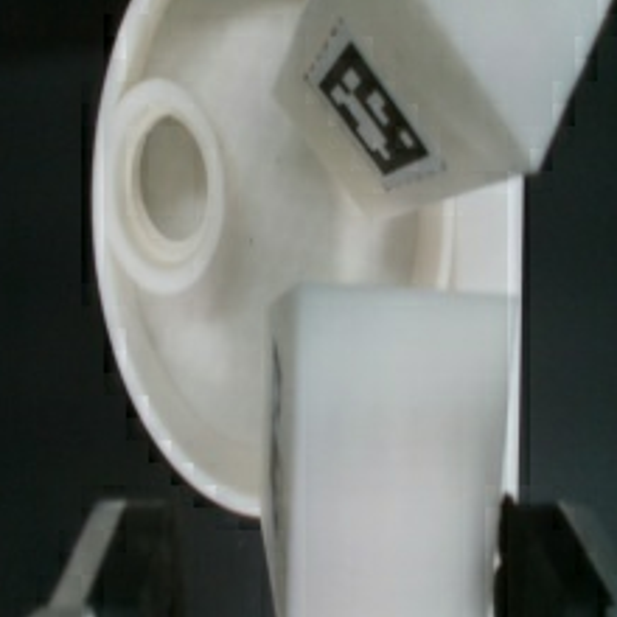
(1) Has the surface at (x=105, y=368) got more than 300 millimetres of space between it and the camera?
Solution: no
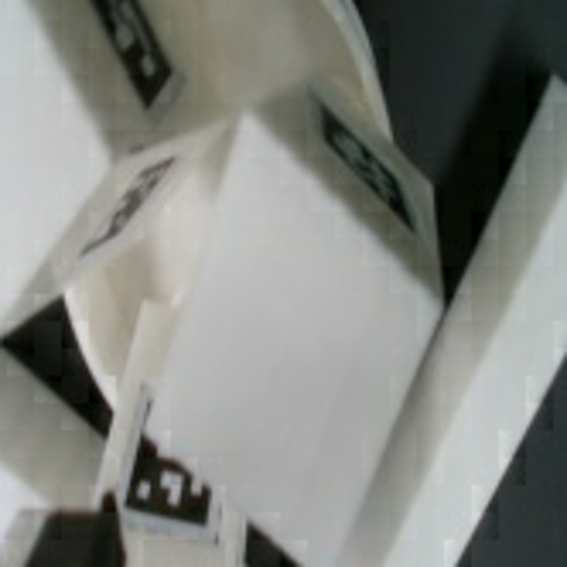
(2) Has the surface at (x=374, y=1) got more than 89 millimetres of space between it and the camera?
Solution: yes
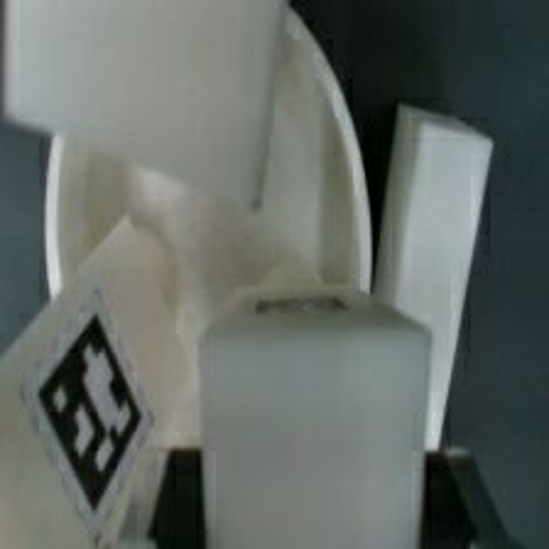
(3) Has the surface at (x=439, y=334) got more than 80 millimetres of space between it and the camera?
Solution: yes
